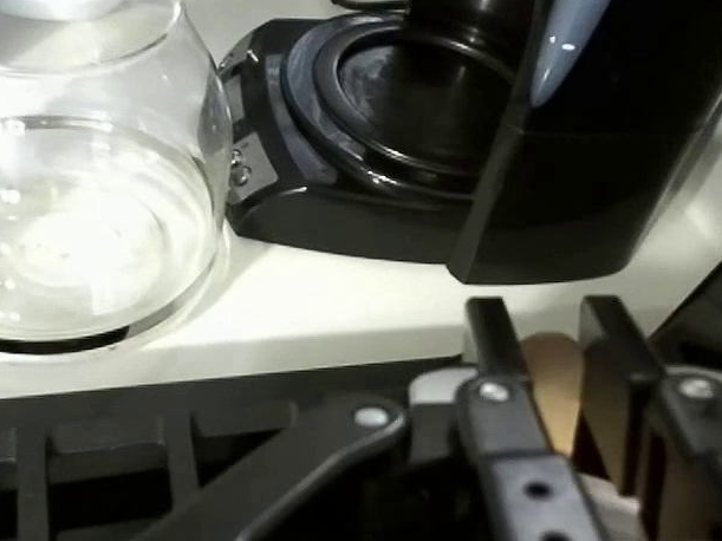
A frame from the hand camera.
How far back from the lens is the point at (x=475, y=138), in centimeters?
45.8
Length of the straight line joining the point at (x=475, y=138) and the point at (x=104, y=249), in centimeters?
19.6
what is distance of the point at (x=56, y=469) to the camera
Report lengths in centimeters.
31.8
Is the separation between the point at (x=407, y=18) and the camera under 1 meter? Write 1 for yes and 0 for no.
1
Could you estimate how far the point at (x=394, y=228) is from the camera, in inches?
17.2
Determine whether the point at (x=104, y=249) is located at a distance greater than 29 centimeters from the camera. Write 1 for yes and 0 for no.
1
